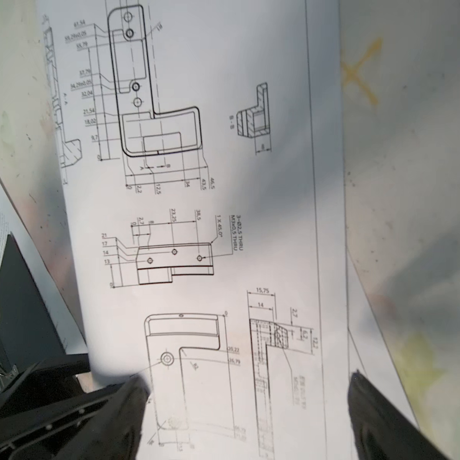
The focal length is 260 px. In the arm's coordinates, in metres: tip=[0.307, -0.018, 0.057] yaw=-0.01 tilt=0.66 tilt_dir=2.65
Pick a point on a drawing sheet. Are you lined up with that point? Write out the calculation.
Drawing sheet: pixel (196, 90)
Spot straight below the gripper: (287, 334)
Offset right in the image ≈ -0.049 m
Offset up in the image ≈ 0.113 m
Image right, in the arm's axes = (cos(yaw), sin(yaw)) = (cos(-0.01), sin(-0.01)) = (1.000, -0.010)
Image up, in the arm's axes = (-sin(yaw), cos(yaw)) = (0.010, 1.000)
Move = offset right × image right + offset up × image up = -0.049 × (1.000, -0.010) + 0.113 × (0.010, 1.000) = (-0.048, 0.113) m
Goal = tip + move = (0.307, -0.018) + (-0.048, 0.113) = (0.259, 0.095) m
Length of the move = √((-0.048)² + 0.113²) = 0.123 m
Lined up (within 0.02 m)? 0.123 ≥ 0.02, so no
